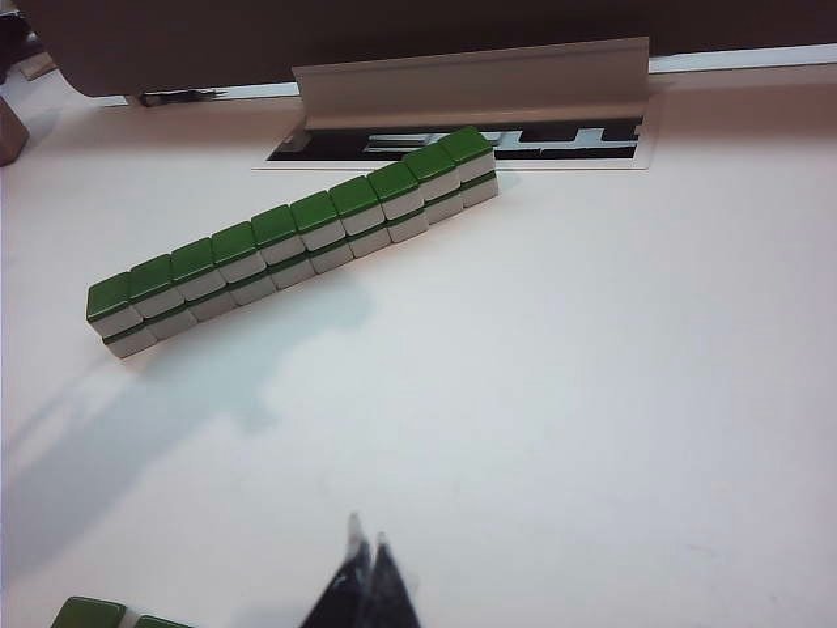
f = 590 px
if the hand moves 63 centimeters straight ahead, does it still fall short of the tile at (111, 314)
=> No
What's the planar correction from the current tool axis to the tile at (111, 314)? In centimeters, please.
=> Left 22.7 centimeters, then down 14.8 centimeters
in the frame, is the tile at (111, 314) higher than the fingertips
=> Yes
